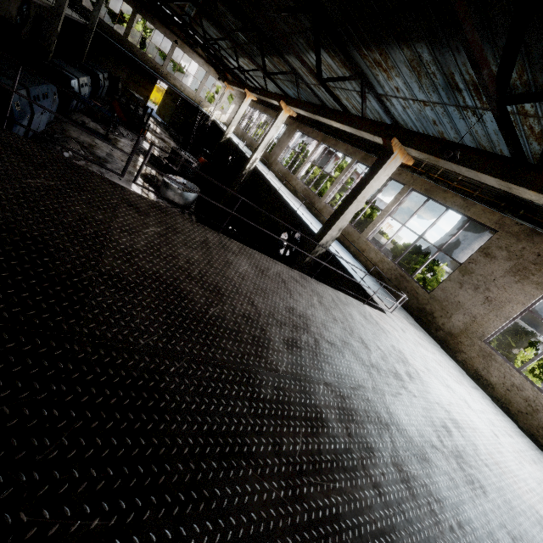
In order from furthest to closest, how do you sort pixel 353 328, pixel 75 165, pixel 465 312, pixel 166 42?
pixel 166 42, pixel 465 312, pixel 353 328, pixel 75 165

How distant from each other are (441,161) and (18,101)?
13946 millimetres

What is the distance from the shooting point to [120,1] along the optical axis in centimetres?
3216

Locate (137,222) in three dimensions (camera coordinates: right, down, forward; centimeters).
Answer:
(-146, -53, 296)

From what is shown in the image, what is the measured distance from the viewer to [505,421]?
239 inches

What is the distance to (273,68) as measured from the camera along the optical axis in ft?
61.0

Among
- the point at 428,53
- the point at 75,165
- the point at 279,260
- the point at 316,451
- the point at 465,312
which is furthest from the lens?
the point at 279,260

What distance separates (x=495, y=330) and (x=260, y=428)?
26.9 ft

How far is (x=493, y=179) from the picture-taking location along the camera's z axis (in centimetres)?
585

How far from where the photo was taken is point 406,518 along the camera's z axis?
2.04m

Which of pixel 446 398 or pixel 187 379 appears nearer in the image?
pixel 187 379

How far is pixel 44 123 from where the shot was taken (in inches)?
483

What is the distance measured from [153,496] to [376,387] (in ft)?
9.58

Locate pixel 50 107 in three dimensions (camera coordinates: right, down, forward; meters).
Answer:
(-9.85, -7.32, 12.10)

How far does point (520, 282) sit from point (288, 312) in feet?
24.4

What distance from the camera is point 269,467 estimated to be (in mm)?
1668

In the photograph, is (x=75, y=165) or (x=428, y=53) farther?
(x=428, y=53)

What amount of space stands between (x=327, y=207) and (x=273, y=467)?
45.4 feet

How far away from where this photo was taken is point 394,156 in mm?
8172

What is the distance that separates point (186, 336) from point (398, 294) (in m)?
9.24

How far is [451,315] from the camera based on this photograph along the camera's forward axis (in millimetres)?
8211

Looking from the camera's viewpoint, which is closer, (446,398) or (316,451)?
(316,451)

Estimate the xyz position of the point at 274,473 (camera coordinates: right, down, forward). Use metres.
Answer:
(0.02, 1.23, 1.66)
